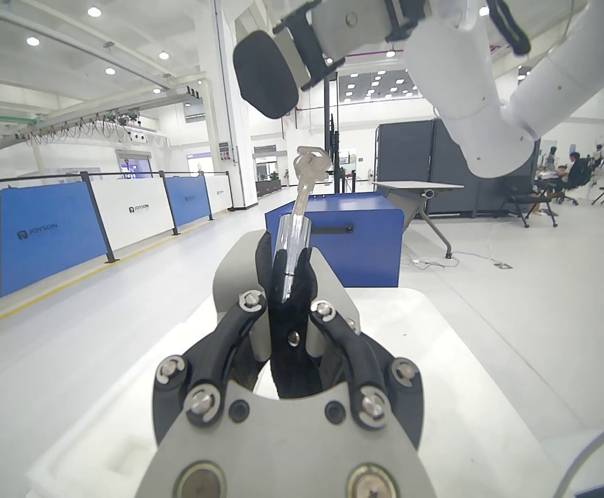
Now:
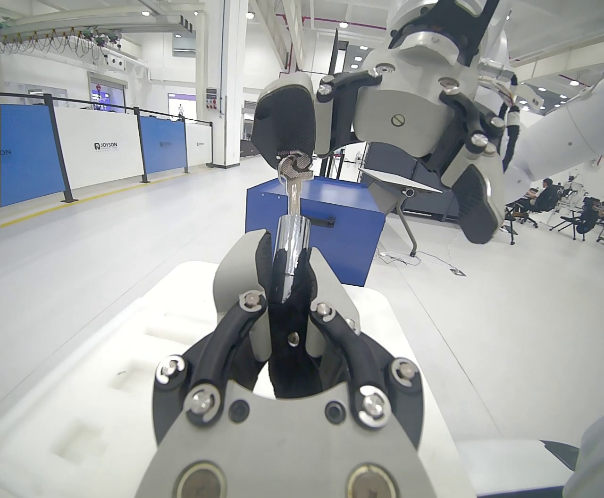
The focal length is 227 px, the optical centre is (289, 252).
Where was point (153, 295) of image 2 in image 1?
[191, 322]
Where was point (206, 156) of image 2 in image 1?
[227, 202]
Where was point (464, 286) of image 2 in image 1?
[511, 279]
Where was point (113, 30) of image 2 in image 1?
[132, 110]
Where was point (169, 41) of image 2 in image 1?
[181, 110]
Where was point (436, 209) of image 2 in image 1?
[463, 207]
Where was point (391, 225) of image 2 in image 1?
[419, 231]
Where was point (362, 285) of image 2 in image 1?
[395, 286]
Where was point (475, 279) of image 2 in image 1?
[522, 270]
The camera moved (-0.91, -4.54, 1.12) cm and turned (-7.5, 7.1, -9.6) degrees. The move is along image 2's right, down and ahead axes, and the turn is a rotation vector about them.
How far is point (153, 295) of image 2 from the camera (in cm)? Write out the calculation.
Match in image 1: (191, 322)
Lens distortion: small
With the camera's turn undone = (191, 322) rotated by (7.5, -7.1, 9.6) degrees = (150, 274)
Parallax in y = 274 - 295 = -21 px
Pixels from centre = 274 - 252 = 22 px
Depth = (focal length · move down - pixels from centre · move ahead) / parallax = (227 · (-4.54) - 22 · 1.12) / (-21) = (-1030.58 - 24.64) / (-21) = -1055.22 / (-21) = 50.2 cm
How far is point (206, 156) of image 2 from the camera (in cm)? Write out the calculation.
Match in image 1: (227, 202)
Lens distortion: small
With the camera's turn undone = (227, 202) rotated by (7.5, -7.1, 9.6) degrees = (205, 154)
Parallax in y = 154 - 156 = -2 px, too small to triangulate
Depth by eye ≈ 591.9 cm
